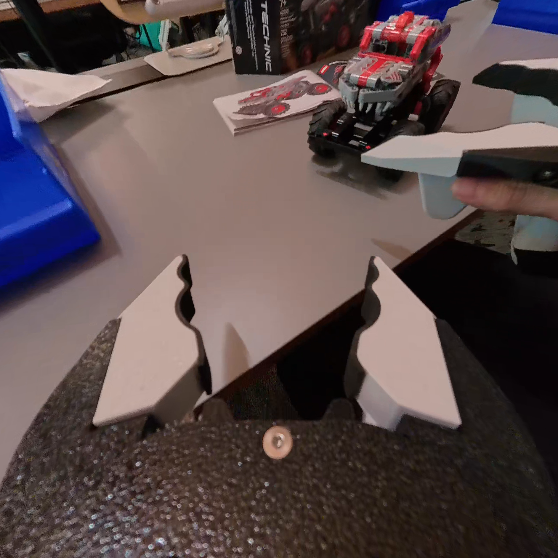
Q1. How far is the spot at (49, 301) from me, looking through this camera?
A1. 0.212m

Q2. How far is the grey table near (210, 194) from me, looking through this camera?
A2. 0.278m

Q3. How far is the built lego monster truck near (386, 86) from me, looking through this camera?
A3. 0.204m

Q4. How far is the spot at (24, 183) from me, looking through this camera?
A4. 0.308m

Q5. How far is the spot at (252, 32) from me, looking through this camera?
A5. 0.413m

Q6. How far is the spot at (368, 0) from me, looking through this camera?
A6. 0.461m

